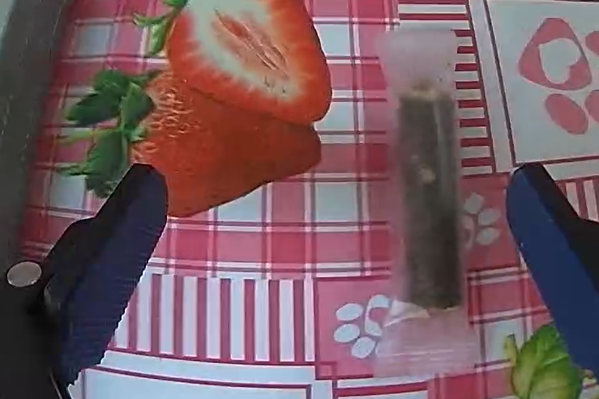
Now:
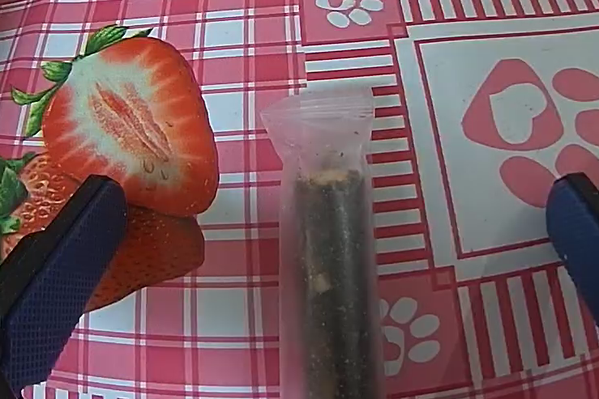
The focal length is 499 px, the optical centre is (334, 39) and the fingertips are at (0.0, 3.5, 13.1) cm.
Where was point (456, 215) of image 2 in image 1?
[512, 134]
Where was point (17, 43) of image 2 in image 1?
out of view
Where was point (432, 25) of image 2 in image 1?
out of view
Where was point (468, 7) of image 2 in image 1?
out of view
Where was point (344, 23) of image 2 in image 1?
out of view
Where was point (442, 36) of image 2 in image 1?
out of view
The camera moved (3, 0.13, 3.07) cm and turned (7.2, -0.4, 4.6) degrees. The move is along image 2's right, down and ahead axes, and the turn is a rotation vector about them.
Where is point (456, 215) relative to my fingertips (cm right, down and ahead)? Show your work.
Same point in image 1: (512, 134)
Lens distortion: too large to triangulate
Depth by eye ≈ 10.9 cm
Right of the camera ≈ 2.8 cm
Down from the camera ≈ 4.1 cm
Offset = (right, down, depth) - fingertips = (2.8, 4.1, 10.9) - (0.0, 3.5, 13.1) = (2.8, 0.6, -2.2) cm
If I closed now, would that point be between the fingertips? maybe
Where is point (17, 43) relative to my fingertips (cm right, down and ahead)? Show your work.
Same point in image 1: out of view, so can't triangulate
Depth by eye ≈ 13.7 cm
Right of the camera ≈ -10.2 cm
Down from the camera ≈ 0.1 cm
Offset = (right, down, depth) - fingertips = (-10.2, 0.1, 13.7) - (0.0, 3.5, 13.1) = (-10.2, -3.4, 0.6) cm
If I closed now, would that point be between the fingertips? no
